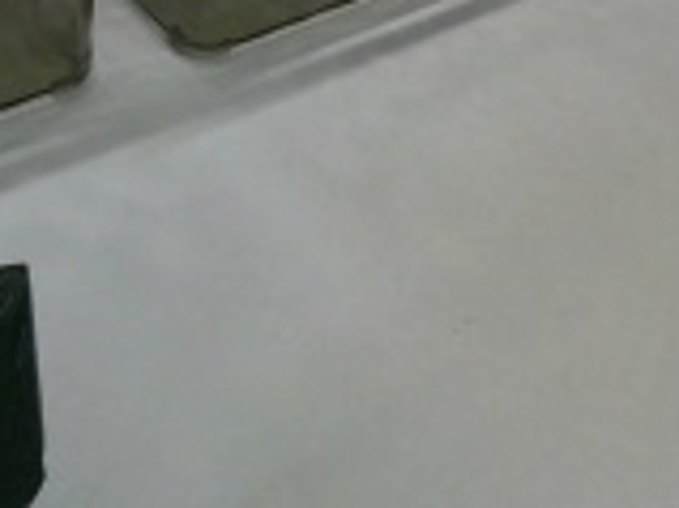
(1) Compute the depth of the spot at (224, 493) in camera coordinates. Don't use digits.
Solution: one hundred seventy-eight millimetres
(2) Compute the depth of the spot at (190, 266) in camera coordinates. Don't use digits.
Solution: two hundred eleven millimetres
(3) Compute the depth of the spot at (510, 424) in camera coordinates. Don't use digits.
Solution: two hundred three millimetres
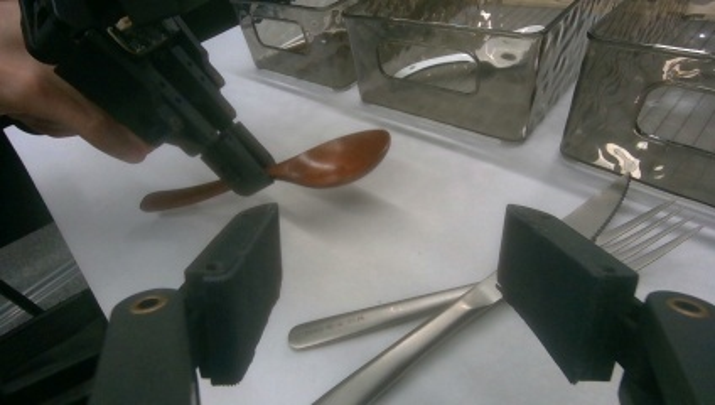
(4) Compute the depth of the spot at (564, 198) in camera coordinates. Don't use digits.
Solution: two hundred fourteen millimetres
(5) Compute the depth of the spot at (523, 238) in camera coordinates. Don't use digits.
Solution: eighty-eight millimetres
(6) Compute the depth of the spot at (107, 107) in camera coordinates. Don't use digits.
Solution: one hundred seventy-two millimetres
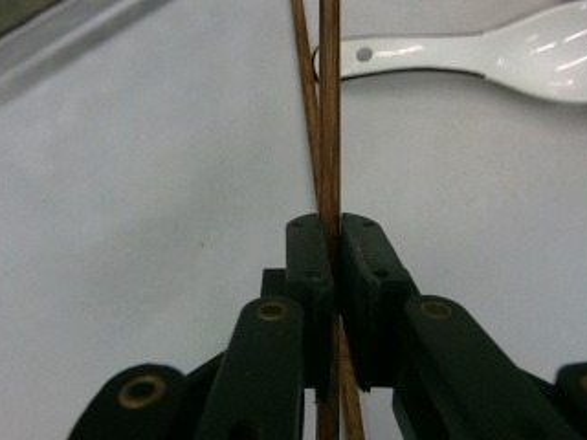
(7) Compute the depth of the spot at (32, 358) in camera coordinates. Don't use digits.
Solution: one hundred forty-six millimetres
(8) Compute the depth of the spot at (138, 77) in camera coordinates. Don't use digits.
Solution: one hundred sixty millimetres
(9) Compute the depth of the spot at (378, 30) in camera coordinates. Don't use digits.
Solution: one hundred seventy millimetres
